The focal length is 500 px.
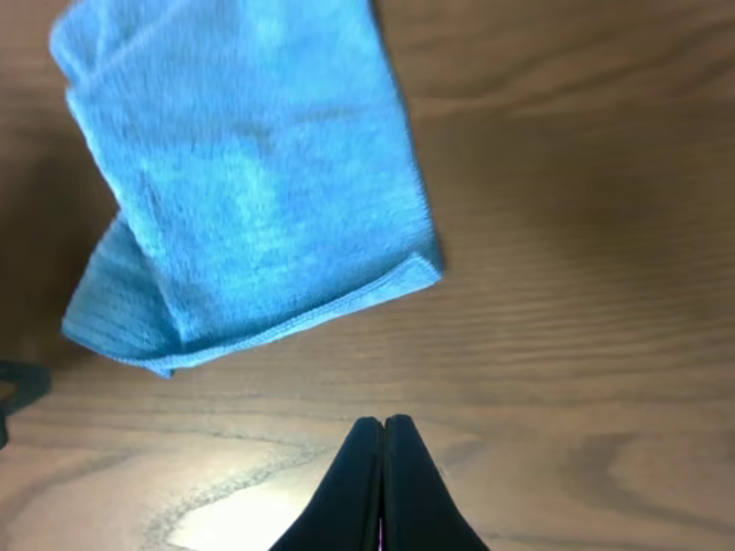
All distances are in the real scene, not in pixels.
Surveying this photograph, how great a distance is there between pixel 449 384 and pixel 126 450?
0.608ft

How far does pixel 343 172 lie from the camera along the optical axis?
28.0cm

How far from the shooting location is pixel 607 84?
0.280 m

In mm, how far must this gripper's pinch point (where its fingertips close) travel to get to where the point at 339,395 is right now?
182

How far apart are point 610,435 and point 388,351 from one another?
0.406ft

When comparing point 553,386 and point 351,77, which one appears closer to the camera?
point 553,386

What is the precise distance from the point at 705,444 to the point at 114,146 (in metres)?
0.339

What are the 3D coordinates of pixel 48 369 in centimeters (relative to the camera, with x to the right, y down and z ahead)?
(-16.9, 5.0, 26.6)

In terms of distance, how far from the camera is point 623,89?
0.278m

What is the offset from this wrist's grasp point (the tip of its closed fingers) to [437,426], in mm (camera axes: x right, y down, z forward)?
(35, 46, 170)

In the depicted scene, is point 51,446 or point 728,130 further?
point 51,446

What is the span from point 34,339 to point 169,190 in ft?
0.425

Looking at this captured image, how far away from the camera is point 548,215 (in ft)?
0.897

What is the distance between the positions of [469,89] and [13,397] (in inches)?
11.57

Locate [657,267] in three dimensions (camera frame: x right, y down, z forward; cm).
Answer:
(15.7, -0.5, 26.3)

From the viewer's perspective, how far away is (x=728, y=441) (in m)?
0.247

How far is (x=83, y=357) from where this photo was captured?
29.4cm

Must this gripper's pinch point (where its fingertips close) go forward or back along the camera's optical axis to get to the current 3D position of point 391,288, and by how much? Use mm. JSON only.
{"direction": "forward", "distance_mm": 171}

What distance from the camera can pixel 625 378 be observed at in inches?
10.12

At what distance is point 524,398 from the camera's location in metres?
0.262

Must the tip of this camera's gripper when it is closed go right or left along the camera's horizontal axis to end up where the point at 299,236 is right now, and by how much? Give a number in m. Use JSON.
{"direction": "left", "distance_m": 0.040}

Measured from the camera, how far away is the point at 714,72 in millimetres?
273

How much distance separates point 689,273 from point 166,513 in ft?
1.030

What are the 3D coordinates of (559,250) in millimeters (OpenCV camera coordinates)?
(106, -14, 270)
